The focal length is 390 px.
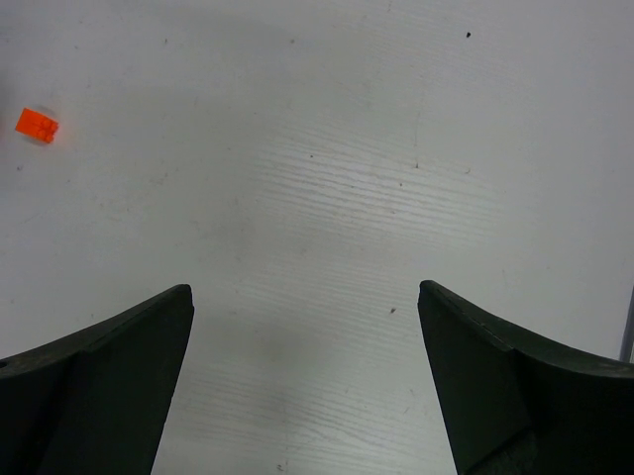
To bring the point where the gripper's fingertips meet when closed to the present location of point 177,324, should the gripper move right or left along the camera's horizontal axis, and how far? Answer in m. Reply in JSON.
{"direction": "left", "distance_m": 0.042}

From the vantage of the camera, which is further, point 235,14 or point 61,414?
point 235,14

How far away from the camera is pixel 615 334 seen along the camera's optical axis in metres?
0.283

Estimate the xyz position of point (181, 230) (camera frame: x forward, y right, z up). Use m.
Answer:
(0.264, -0.093, 0.007)

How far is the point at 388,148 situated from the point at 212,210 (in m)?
0.129

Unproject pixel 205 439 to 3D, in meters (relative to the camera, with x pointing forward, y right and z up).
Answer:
(0.261, -0.076, -0.134)

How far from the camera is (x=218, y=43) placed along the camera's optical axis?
270mm

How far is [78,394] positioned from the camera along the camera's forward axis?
3.07 inches

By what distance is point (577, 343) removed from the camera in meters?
0.280

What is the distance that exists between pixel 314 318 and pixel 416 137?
14.6cm

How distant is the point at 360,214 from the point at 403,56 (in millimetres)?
118

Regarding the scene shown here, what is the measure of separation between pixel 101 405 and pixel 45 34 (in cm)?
28.5

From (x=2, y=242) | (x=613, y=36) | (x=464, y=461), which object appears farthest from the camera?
(x=613, y=36)

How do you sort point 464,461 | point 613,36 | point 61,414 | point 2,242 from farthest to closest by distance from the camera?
point 613,36 > point 2,242 > point 464,461 > point 61,414

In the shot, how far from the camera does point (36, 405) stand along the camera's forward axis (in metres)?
0.067

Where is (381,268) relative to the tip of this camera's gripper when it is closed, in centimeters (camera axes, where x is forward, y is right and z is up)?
(12.3, 4.9, 0.0)

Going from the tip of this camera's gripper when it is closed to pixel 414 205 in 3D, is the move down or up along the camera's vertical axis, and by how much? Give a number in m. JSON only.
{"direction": "up", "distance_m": 0.044}

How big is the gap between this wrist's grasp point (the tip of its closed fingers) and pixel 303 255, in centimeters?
12.0

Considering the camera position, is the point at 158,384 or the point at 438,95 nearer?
the point at 158,384

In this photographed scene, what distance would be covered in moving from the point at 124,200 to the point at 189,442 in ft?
0.554

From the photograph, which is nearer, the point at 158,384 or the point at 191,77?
the point at 158,384

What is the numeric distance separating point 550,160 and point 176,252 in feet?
0.898

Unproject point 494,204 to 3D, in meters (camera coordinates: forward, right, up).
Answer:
(0.279, 0.126, 0.026)

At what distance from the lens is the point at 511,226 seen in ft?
0.917

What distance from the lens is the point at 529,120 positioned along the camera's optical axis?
0.283 m

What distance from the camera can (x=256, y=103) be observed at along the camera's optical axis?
0.270 m

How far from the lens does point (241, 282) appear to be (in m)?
0.266
